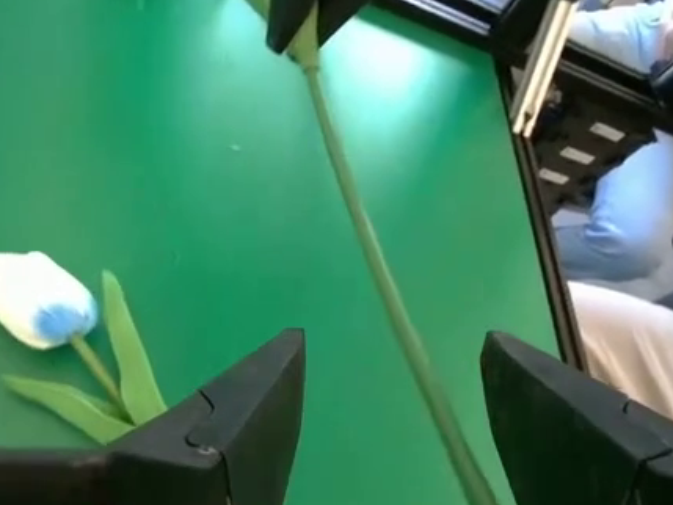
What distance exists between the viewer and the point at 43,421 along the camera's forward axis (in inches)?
8.24

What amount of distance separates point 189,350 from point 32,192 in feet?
0.38

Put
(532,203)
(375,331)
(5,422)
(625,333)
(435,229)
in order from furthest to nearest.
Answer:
(625,333), (532,203), (435,229), (375,331), (5,422)

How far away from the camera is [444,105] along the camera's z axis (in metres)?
0.45

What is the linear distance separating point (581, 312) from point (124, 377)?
61.3cm

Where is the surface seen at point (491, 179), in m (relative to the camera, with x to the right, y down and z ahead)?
(0.130, -0.061, 0.425)

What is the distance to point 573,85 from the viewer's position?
571 millimetres

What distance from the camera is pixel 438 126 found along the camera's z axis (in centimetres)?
43.2

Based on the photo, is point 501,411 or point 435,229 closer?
point 501,411

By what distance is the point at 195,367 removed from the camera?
0.25 metres

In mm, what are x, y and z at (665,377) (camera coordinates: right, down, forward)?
(414, 157, 630)

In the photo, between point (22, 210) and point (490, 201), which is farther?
point (490, 201)

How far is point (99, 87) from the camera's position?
311 millimetres

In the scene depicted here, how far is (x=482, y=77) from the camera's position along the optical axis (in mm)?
504

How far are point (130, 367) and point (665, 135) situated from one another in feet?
2.18

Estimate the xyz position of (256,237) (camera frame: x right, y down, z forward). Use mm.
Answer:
(-47, -9, 300)

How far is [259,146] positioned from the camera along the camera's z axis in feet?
1.11

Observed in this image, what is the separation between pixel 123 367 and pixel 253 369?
16.8 centimetres

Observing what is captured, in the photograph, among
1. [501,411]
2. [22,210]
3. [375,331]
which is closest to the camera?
[501,411]

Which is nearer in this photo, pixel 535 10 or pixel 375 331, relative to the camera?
pixel 375 331

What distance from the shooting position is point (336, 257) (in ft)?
1.04

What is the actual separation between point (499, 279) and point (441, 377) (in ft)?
0.33

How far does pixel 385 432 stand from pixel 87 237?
0.18 metres
